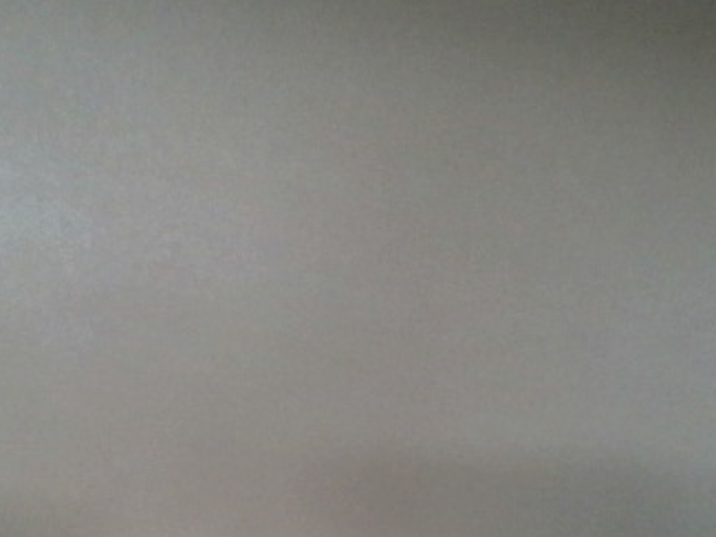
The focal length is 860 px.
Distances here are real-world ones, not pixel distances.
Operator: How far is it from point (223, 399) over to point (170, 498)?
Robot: Looks like 0.043 m.
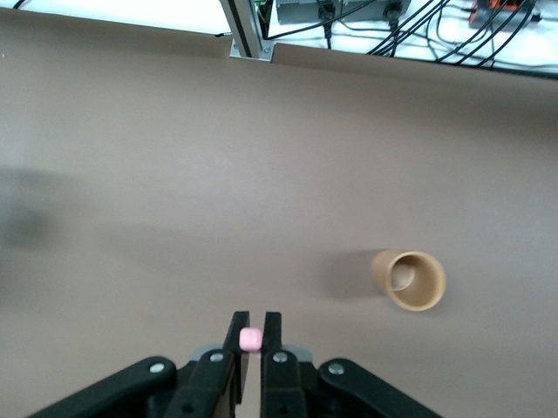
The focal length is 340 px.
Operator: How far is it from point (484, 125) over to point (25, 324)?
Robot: Looks like 0.934 m.
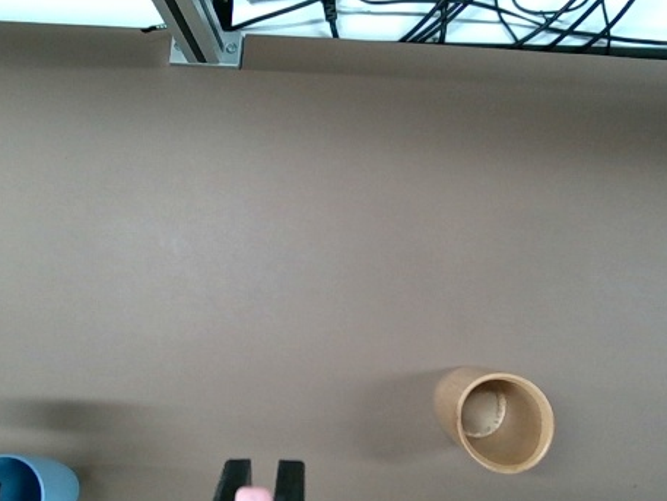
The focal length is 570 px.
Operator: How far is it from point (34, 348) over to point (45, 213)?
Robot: Looks like 0.153 m.
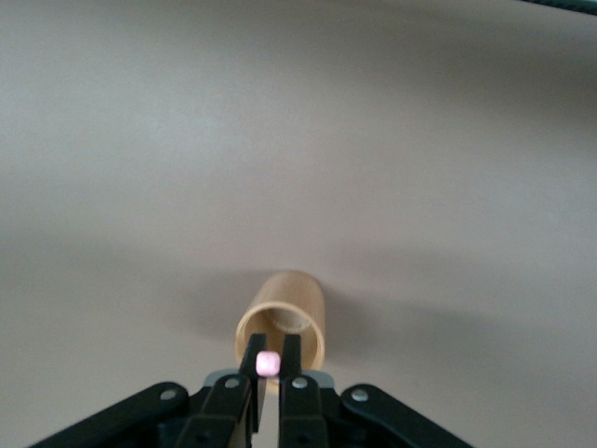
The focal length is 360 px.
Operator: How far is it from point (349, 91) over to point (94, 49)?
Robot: Looks like 0.301 m.
